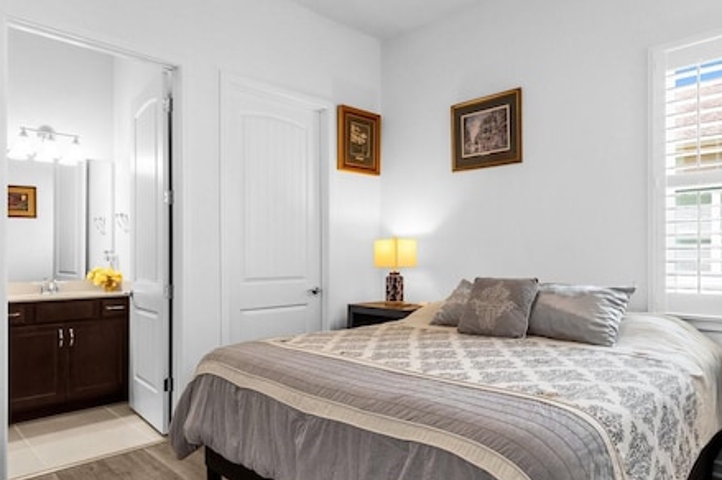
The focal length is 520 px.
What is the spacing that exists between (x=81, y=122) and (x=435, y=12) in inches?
121

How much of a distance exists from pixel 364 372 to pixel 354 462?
13.8 inches

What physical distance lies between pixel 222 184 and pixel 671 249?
275cm

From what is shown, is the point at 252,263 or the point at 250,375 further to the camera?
the point at 252,263

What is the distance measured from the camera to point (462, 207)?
3785mm

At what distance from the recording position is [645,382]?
1699 millimetres

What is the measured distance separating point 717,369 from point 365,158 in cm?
291

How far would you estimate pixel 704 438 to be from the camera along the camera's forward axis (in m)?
1.94

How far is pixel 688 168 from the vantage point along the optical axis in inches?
103

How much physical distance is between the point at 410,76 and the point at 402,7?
53 cm

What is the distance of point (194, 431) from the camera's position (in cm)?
229

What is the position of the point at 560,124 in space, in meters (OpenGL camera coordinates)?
(1.26, 0.73, -3.20)

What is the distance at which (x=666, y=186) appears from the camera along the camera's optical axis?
8.88ft

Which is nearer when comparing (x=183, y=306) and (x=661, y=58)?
(x=661, y=58)

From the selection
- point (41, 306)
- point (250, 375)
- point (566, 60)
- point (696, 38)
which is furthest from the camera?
point (41, 306)

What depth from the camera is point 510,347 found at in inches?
90.6

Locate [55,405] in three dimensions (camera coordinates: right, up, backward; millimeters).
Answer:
(-2148, -1178, -3889)

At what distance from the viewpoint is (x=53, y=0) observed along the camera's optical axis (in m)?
2.89

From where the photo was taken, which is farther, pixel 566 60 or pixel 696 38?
pixel 566 60

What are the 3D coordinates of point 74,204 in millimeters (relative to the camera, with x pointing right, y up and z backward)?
(-2374, 288, -4640)

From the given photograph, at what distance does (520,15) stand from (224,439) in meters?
3.10

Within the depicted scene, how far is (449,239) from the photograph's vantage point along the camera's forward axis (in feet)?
12.7

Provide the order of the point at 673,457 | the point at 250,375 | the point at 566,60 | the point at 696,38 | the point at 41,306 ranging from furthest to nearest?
the point at 41,306
the point at 566,60
the point at 696,38
the point at 250,375
the point at 673,457
